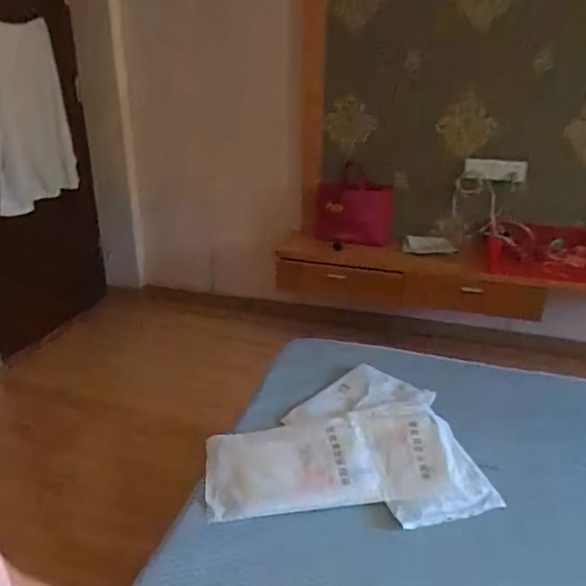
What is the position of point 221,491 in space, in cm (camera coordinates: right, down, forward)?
(-13.3, 37.2, 95.7)

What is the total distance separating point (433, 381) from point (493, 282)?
36.40 inches

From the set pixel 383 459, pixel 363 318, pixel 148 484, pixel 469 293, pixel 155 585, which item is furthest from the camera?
pixel 363 318

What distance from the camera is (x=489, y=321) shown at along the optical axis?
234.0cm

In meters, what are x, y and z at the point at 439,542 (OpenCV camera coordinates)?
(0.303, 0.516, 1.062)

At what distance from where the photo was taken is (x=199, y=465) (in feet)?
5.292

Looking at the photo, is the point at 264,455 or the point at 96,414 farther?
the point at 96,414

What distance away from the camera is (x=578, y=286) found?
6.598 feet

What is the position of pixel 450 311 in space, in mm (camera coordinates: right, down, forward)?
(725, 85, 2352)

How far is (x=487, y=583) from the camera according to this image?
98.4 centimetres

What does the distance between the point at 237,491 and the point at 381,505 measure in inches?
10.42

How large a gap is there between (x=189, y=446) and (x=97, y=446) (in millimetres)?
353

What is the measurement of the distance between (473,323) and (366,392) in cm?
133.5

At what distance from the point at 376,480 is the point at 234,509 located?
0.276 m

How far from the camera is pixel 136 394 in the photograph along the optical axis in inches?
67.69

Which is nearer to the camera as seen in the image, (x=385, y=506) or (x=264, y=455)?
(x=385, y=506)

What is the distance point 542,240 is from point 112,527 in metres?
1.859

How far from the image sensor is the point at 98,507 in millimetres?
1641

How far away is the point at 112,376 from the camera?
1.692 meters

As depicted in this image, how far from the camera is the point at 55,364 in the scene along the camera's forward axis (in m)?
1.715

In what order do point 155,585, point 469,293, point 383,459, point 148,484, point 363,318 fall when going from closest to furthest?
1. point 155,585
2. point 383,459
3. point 148,484
4. point 469,293
5. point 363,318

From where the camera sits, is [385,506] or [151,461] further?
[151,461]

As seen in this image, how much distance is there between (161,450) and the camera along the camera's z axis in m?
1.656
